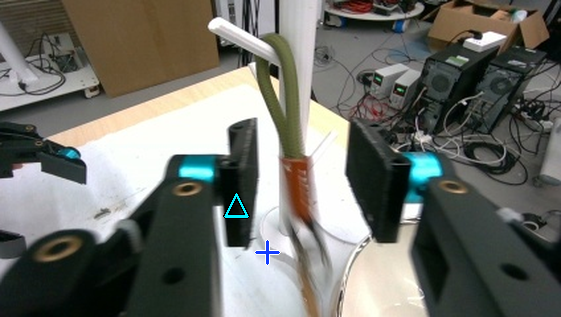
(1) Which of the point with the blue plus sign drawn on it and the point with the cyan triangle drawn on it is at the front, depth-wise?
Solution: point with the cyan triangle drawn on it
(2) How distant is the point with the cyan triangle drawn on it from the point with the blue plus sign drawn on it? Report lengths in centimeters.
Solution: 20.6
